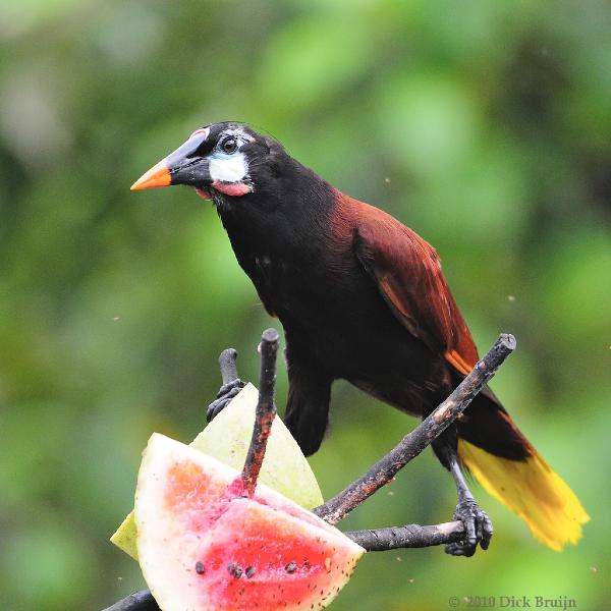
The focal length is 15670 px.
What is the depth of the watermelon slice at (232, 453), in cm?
935.2
